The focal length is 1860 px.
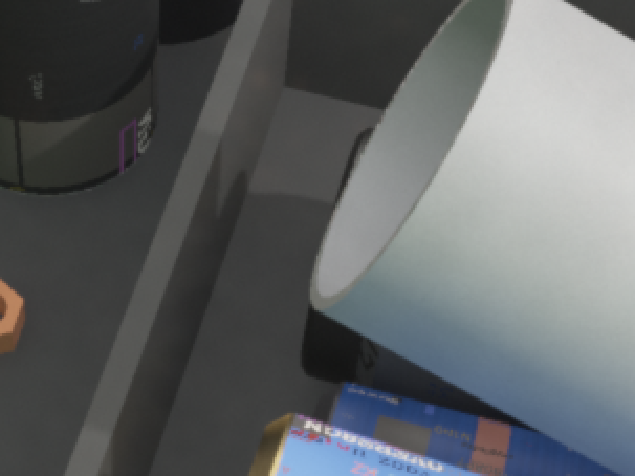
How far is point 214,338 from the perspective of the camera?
1.726ft

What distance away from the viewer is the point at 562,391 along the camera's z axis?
37.2cm

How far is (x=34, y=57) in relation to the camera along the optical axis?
0.499 m

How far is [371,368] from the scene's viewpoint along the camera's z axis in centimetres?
47.5
